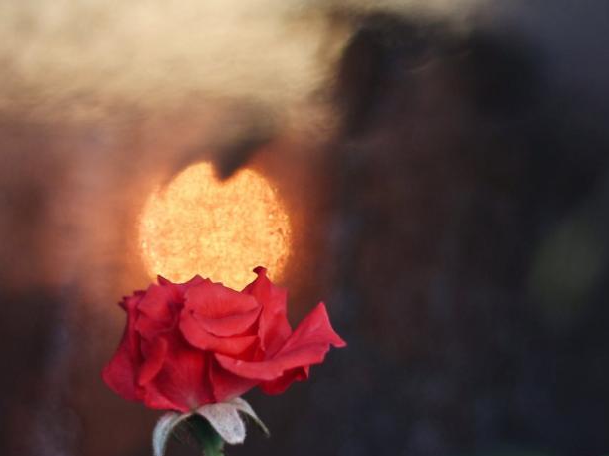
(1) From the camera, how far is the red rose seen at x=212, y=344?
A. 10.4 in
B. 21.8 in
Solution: B
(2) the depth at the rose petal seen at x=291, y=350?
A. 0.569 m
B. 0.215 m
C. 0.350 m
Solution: A
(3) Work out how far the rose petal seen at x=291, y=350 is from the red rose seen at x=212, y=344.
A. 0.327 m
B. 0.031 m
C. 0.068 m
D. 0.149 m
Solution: B
